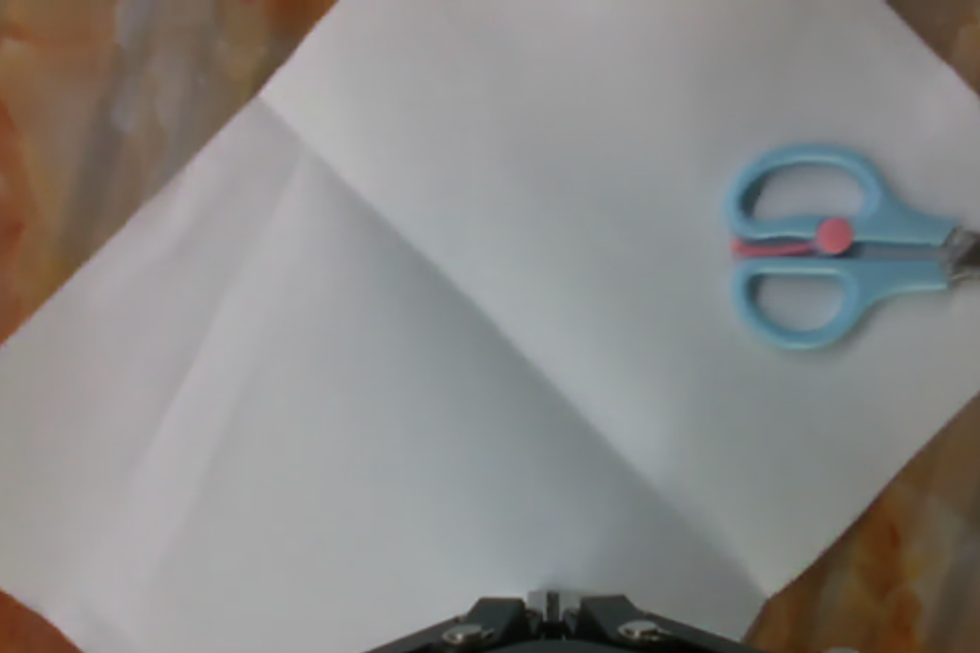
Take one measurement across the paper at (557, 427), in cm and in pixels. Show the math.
True size: about 20.3 cm
Endpoints: (241, 115), (750, 618)
Size in pixels = sqrt((750 - 241)^2 + (618 - 115)^2) = 716 px
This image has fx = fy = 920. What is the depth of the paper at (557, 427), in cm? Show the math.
Distance = focal length * true size / size in pixels = 920 * 20.3 / 716 = 26.1 cm
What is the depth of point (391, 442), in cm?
26.0
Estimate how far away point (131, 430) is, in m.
0.257
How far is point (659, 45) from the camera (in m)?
0.259
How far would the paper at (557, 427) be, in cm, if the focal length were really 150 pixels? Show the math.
Distance = focal length * true size / size in pixels = 150 * 20.3 / 716 = 4.3 cm
